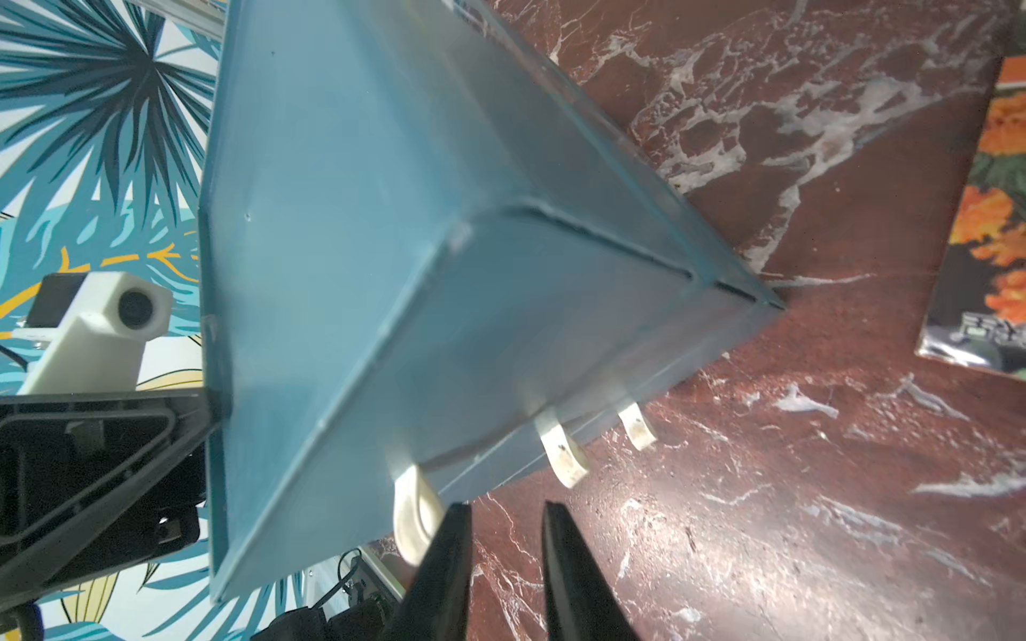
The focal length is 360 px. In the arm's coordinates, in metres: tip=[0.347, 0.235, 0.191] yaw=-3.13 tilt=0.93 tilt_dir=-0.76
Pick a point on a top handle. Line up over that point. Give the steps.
Top handle: pixel (413, 516)
Spot straight below the gripper: (708, 434)
Error right in the picture ≈ -0.025 m
Error up in the picture ≈ -0.002 m
Picture right, in the arm's axes = (cos(yaw), sin(yaw)) = (cos(-3.13), sin(-3.13)) = (-1.000, -0.012)
Picture up, in the arm's axes = (-sin(yaw), cos(yaw)) = (0.012, -1.000)
Move = error right * picture right + error up * picture up = -0.025 * (-1.000, -0.012) + (-0.002) * (0.012, -1.000) = (0.025, 0.002) m
Target = tip + move = (0.347, 0.235) + (0.025, 0.002) = (0.372, 0.237) m
Length of the move = sqrt(0.025^2 + 0.002^2) = 0.025 m
Lined up to begin with (within 0.02 m)? 0.025 >= 0.02, so no
